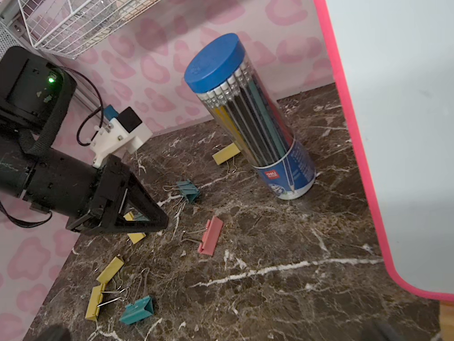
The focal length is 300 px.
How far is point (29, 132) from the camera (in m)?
0.281
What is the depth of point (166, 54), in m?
0.617
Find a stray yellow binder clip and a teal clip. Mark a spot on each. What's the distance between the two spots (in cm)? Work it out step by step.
Stray yellow binder clip: pixel (95, 299), depth: about 51.1 cm
Teal clip: pixel (140, 310), depth: about 43.8 cm
Difference across the image: about 9.4 cm
Depth difference = 51.1 - 43.8 = 7.3 cm
Distance = sqrt(difference across the image^2 + depth difference^2) = sqrt(9.4^2 + 7.3^2) = 11.9 cm
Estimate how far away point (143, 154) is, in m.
0.770
